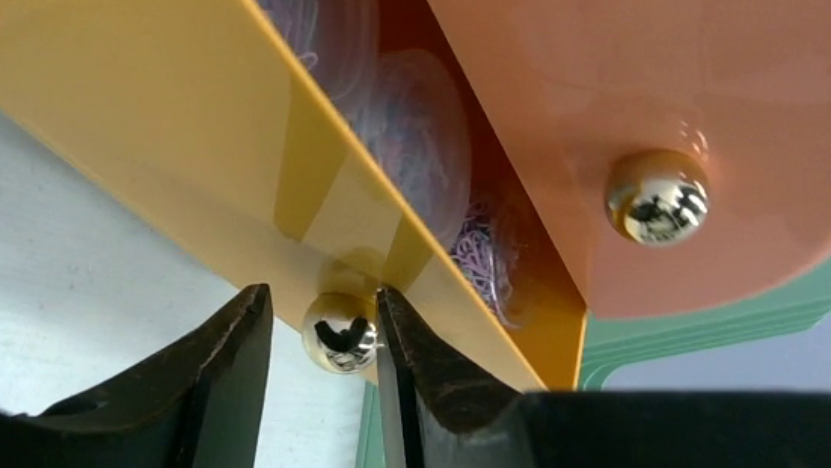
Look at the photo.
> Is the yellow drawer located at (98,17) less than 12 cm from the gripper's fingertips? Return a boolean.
true
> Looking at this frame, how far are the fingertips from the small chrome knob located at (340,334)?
about 0.4 in
